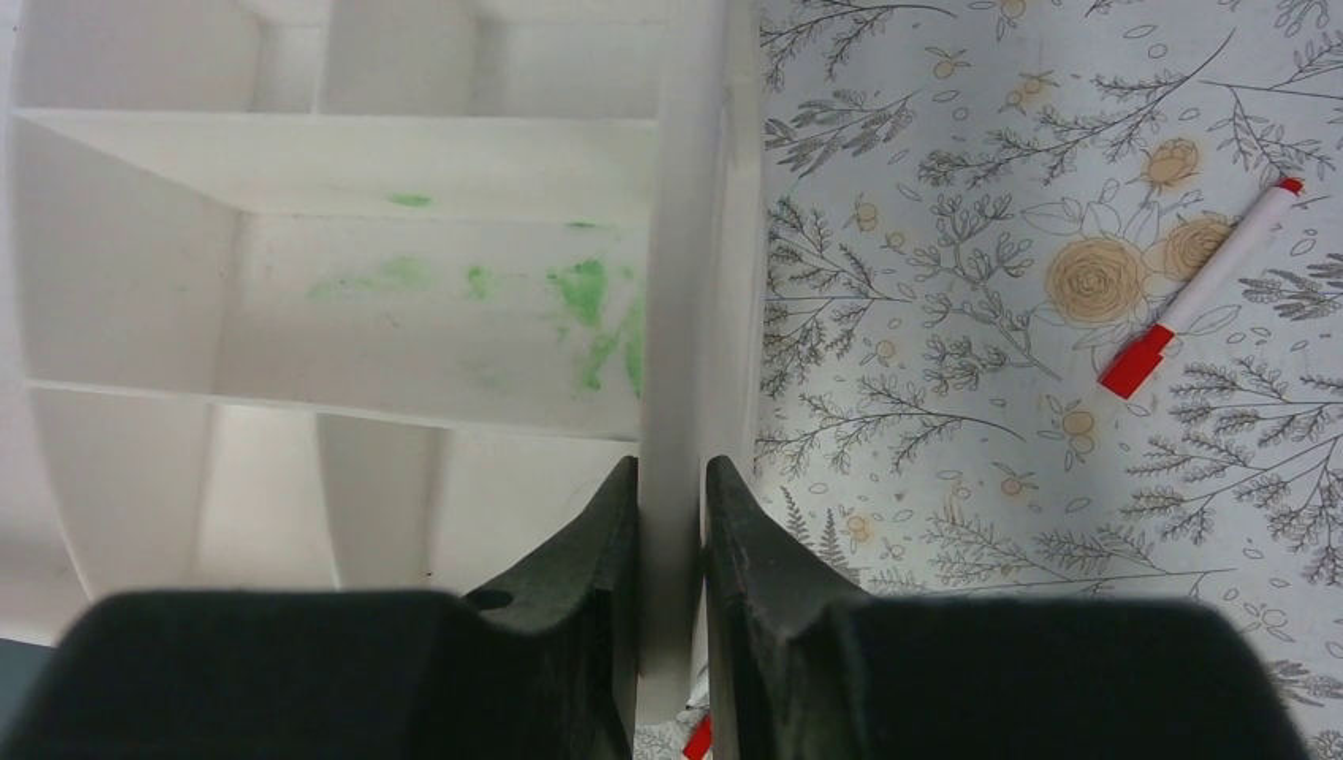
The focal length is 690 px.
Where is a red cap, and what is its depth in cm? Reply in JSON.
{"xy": [1126, 376], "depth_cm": 30.1}
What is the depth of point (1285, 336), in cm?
28.3
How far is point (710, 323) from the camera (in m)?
0.126
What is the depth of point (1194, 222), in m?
0.291
